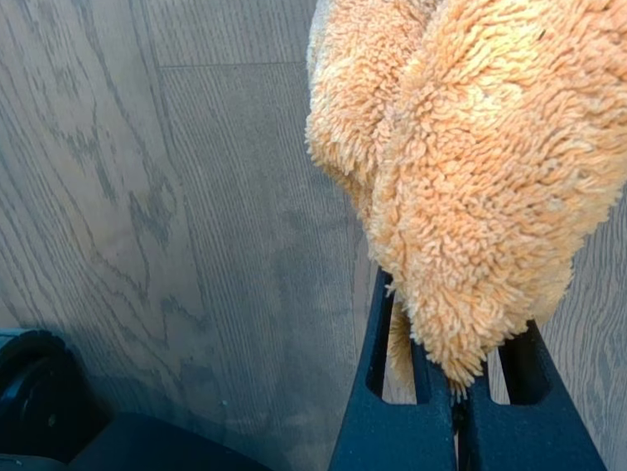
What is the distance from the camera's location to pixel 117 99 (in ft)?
1.399

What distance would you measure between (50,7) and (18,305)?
260 millimetres

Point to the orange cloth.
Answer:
(494, 148)

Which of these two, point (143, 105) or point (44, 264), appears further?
point (44, 264)

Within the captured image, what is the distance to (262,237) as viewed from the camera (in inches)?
17.84

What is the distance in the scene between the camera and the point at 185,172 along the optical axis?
441mm

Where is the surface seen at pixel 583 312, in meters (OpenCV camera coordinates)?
(0.237, 0.067, 0.436)

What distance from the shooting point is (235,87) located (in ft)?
1.341

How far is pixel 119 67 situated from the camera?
1.366 ft

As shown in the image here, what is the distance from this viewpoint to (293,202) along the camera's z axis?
1.434 ft

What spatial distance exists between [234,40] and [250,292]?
205 millimetres

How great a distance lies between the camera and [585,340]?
44.7cm

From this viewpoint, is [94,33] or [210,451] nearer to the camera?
[94,33]

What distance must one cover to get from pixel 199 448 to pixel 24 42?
1.216 ft

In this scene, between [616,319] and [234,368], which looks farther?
[234,368]

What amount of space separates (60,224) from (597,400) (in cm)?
50.8

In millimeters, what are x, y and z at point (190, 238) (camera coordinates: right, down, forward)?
(-101, 2, 464)

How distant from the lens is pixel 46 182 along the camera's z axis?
1.517 ft
